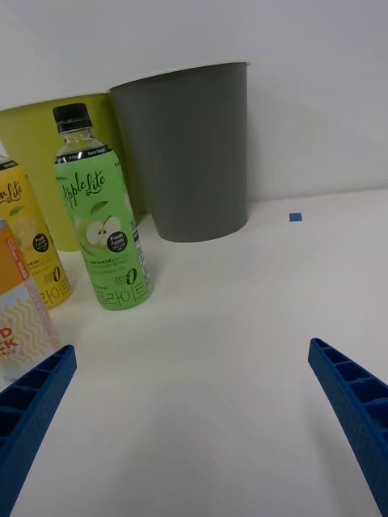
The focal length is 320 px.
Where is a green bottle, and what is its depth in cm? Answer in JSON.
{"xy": [101, 218], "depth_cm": 30.1}
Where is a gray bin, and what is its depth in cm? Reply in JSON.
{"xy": [189, 153], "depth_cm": 42.1}
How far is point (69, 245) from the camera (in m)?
0.52
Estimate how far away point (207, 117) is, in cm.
40.0
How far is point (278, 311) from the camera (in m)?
0.30
